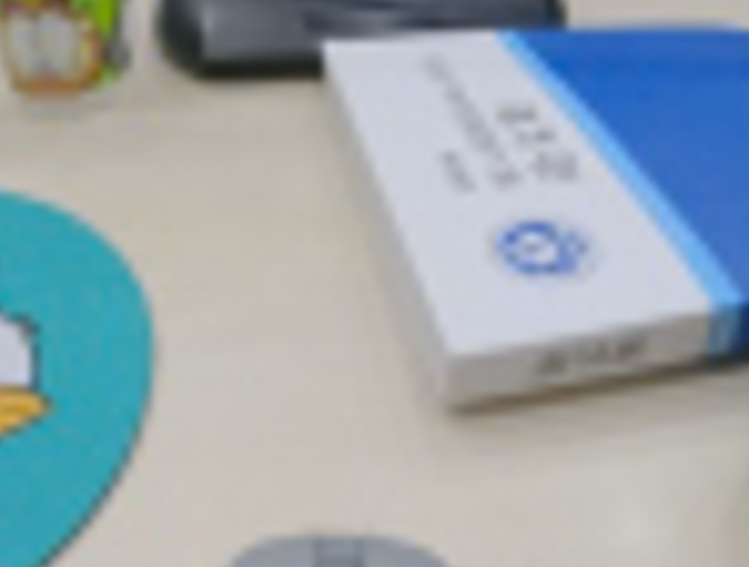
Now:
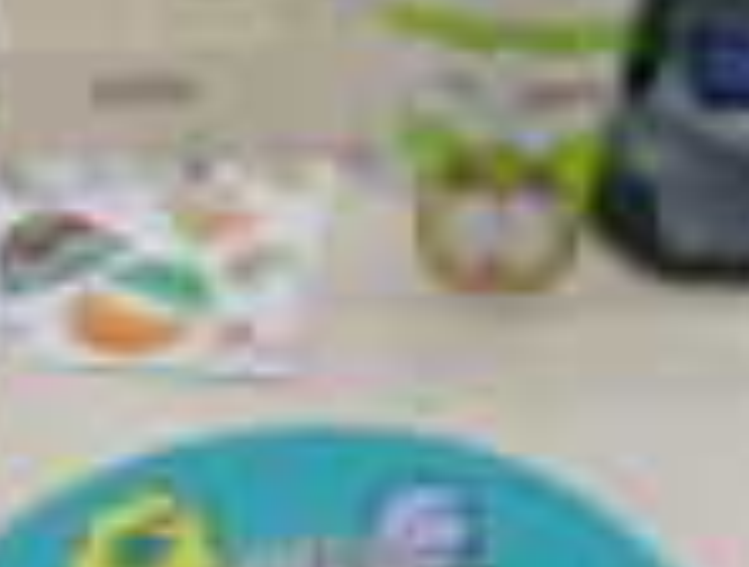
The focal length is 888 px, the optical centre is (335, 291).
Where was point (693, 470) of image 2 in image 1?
[174, 199]
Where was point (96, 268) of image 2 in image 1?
out of view
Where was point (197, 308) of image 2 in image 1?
out of view
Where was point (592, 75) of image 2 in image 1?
out of view
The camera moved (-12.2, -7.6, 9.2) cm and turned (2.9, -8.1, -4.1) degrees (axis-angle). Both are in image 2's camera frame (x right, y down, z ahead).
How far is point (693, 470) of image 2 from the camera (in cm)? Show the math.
Match in image 1: (174, 199)
Lens distortion: too large to triangulate
Depth ≈ 25.4 cm
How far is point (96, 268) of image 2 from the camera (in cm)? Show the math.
Match in image 1: out of view, so can't triangulate
Depth ≈ 34.6 cm
